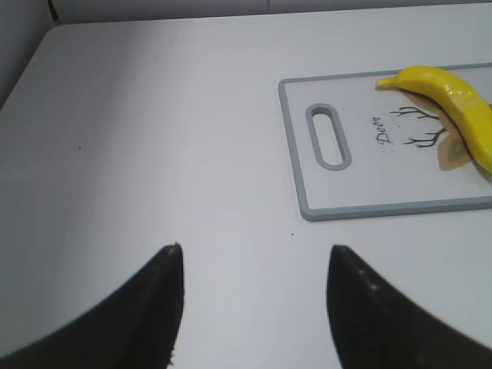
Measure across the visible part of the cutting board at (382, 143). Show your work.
Actual span ≈ 19.8 cm
Edges: (290, 151), (459, 137)
Apparent span = √((459 − 290)² + (151 − 137)²) = 170 px
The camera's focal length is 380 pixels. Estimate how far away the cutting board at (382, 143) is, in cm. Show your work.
Depth = focal length × actual span ÷ apparent span = 380 × 19.8 ÷ 170 = 44.3 cm
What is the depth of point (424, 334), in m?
0.07
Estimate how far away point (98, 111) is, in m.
0.51
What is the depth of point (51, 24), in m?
0.69
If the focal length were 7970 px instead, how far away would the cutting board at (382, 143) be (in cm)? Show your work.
Depth = focal length × actual span ÷ apparent span = 7970 × 19.8 ÷ 170 = 928.3 cm
